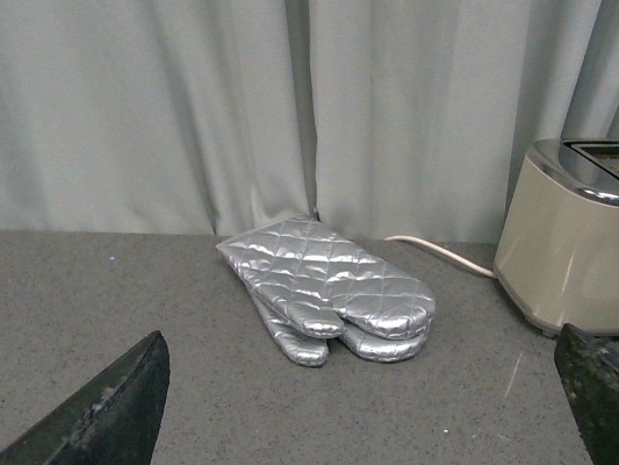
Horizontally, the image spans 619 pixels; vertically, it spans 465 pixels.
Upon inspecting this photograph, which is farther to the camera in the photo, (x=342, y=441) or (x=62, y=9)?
(x=62, y=9)

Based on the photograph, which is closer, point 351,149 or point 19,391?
point 19,391

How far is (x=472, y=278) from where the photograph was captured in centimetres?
60.9

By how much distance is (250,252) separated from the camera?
582 mm

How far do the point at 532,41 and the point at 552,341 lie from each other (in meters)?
0.350

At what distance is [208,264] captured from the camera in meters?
0.624

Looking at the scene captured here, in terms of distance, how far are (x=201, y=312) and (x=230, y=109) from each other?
260mm

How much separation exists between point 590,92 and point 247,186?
1.500 ft

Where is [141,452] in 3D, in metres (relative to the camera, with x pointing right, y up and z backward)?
(-0.031, -0.041, -0.083)

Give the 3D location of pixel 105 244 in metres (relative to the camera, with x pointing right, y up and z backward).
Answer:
(-0.291, -0.018, -0.661)

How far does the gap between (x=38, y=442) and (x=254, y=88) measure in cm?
54.5

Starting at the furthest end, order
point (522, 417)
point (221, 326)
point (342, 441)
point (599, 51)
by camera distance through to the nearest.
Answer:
1. point (599, 51)
2. point (221, 326)
3. point (522, 417)
4. point (342, 441)

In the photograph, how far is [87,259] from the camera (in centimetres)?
62.4

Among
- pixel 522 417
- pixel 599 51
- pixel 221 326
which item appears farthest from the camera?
pixel 599 51

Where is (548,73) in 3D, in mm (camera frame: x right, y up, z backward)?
(290, 191, -565)

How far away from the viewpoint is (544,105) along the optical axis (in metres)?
0.579

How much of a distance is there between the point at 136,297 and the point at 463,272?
16.64 inches

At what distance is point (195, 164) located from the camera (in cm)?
64.1

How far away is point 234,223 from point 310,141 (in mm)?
168

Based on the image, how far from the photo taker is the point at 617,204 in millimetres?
416

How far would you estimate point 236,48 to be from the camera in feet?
1.823

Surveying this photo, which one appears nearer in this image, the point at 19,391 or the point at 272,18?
the point at 19,391

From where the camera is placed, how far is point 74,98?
0.591 metres
